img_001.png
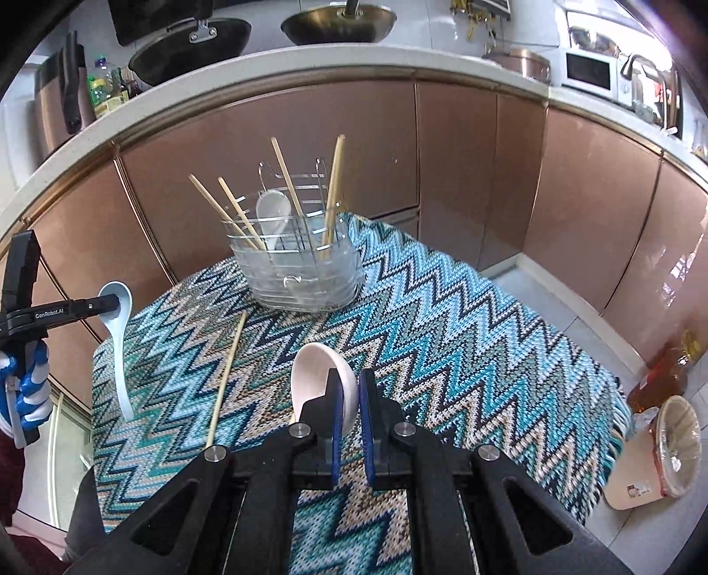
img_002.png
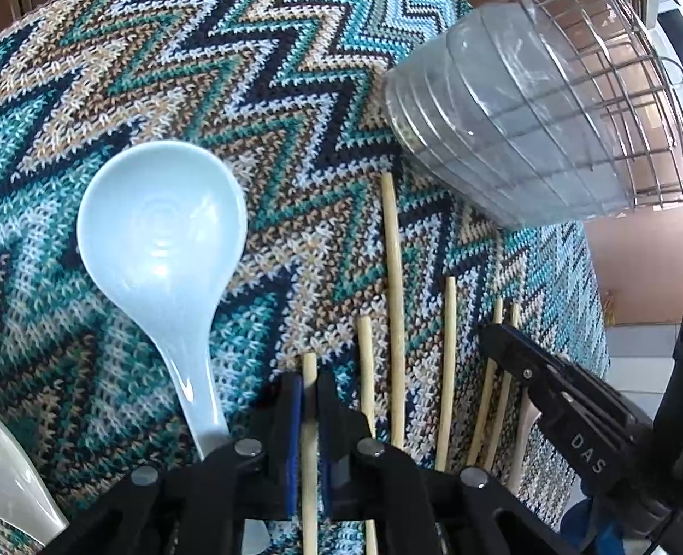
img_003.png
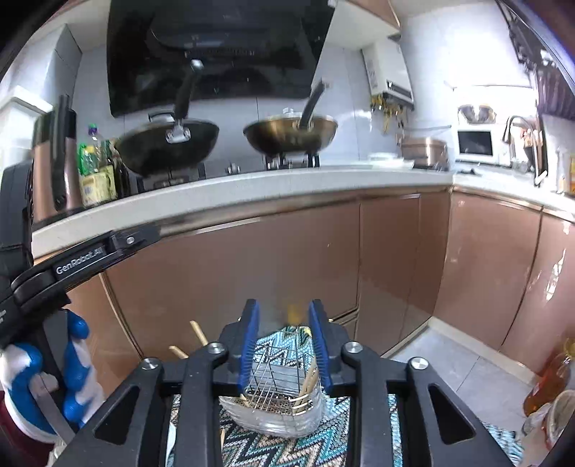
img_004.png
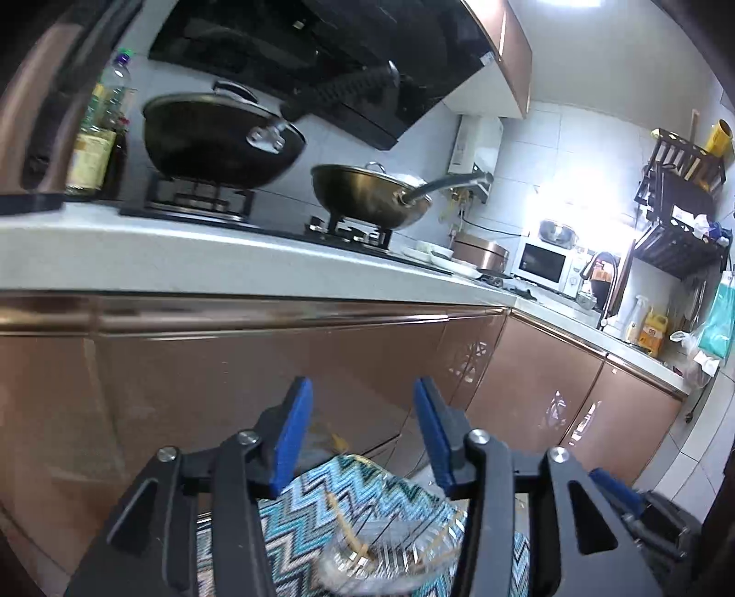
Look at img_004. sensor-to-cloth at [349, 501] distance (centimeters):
36.0
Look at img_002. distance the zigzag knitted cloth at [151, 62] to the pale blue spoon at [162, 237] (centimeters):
7.8
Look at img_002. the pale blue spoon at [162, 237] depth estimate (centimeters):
8.5
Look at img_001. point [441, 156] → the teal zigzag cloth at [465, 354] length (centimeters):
50.2
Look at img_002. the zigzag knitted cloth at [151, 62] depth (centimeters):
9.6
